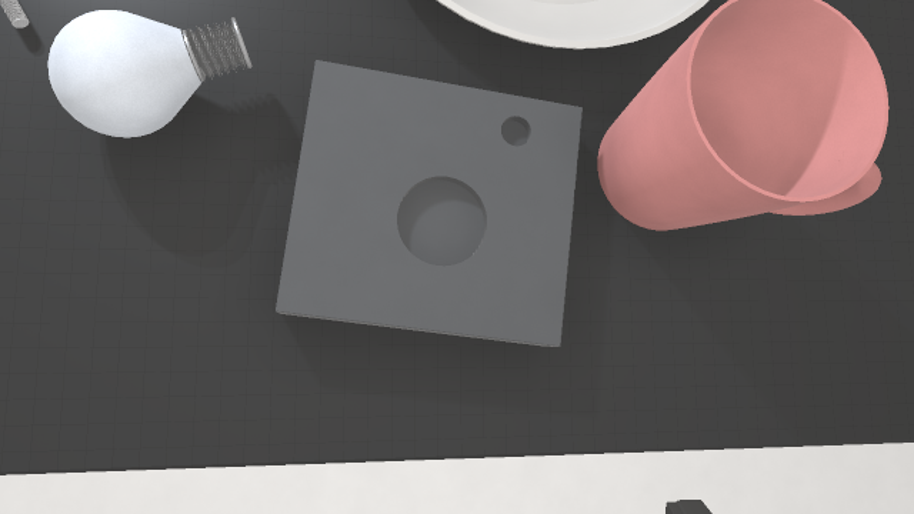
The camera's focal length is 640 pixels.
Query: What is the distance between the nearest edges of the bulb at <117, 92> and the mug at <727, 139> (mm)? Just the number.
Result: 191
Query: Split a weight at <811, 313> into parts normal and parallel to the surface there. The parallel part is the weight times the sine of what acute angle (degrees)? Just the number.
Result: 0
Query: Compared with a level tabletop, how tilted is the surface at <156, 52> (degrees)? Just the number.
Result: 35
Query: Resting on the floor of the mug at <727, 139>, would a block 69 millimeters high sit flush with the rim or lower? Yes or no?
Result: yes
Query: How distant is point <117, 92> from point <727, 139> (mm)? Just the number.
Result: 319
